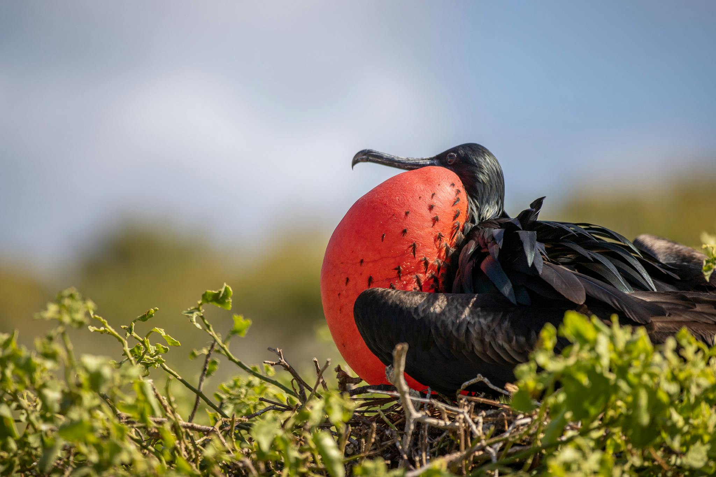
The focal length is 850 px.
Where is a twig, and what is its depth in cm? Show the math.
Pixel: (239, 361)
Edge pixels: (200, 317), (296, 397)
Apparent size = √((296 − 200)² + (397 − 317)²) = 125 px
Actual size ≈ 15.0 cm
Depth = focal length × actual size ÷ apparent size = 850 × 15.0 ÷ 125 = 102.0 cm
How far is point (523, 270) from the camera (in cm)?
119.7
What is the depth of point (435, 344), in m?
1.165
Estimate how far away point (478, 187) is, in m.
1.458
